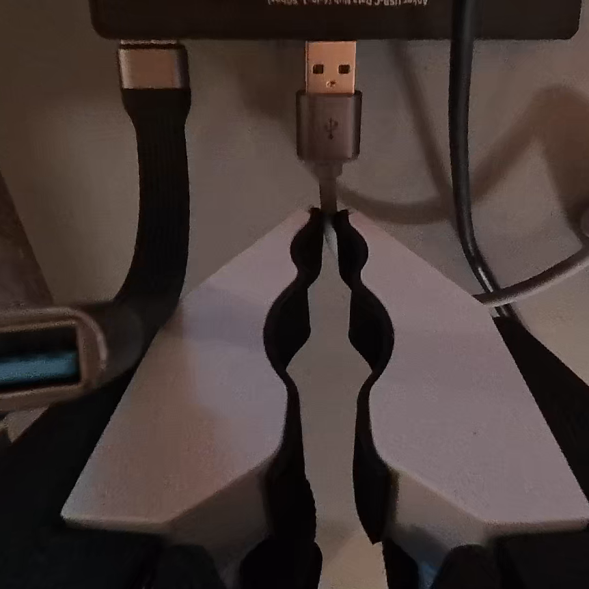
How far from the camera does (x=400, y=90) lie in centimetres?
14.8

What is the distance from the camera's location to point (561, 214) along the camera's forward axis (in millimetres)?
151

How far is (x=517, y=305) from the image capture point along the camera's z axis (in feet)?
0.546

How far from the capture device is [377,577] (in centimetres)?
24.5

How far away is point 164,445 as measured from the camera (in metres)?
0.077
